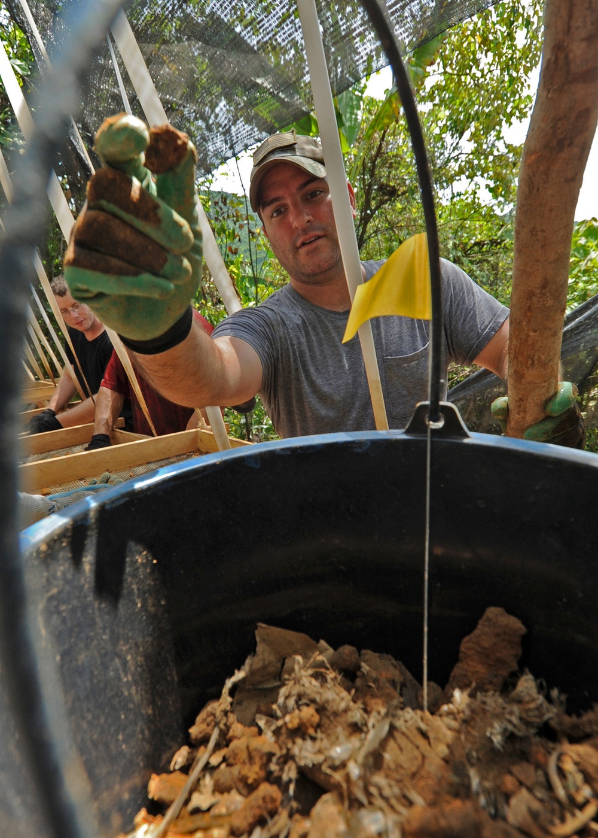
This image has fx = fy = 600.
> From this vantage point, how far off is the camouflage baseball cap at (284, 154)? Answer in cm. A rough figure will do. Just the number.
118
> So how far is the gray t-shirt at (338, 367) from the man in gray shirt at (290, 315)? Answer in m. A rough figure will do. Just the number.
0.15
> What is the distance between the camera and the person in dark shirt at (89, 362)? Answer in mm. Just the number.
2275
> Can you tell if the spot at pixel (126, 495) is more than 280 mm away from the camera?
Yes.
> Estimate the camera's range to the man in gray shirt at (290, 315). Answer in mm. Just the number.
1237
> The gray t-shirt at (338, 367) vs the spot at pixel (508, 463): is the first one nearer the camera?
No.
